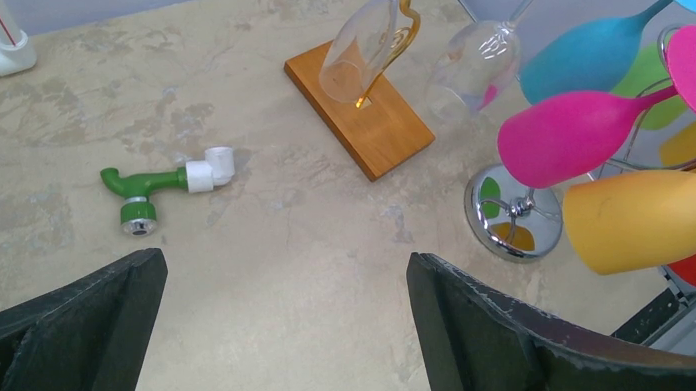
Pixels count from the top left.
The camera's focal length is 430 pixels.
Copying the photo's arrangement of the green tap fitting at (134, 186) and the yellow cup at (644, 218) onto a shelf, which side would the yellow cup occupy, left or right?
right

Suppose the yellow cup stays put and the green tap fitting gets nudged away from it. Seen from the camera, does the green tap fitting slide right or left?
left

